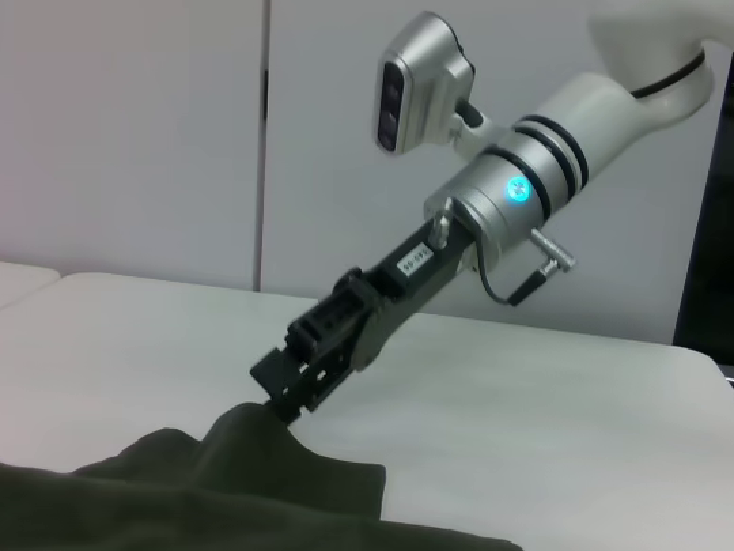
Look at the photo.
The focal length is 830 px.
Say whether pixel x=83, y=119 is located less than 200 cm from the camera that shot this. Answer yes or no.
yes
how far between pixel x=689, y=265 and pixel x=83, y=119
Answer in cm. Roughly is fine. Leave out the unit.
56
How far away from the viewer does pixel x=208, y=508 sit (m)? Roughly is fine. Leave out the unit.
0.39
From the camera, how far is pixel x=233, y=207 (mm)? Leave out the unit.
768
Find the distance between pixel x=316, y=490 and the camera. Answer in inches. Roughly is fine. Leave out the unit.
17
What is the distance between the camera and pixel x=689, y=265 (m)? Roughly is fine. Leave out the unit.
0.74
